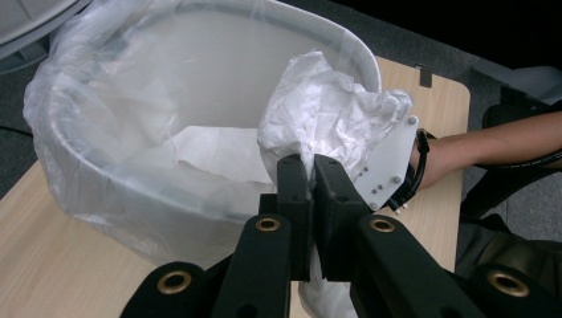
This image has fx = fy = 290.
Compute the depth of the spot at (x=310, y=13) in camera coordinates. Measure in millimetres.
235 mm
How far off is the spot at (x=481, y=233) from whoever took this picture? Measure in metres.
0.510 m
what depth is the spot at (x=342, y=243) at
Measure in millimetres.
79 mm
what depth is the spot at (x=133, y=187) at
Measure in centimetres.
15.5 cm
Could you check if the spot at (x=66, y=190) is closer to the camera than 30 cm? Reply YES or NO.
YES
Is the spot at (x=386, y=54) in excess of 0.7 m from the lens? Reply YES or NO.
YES
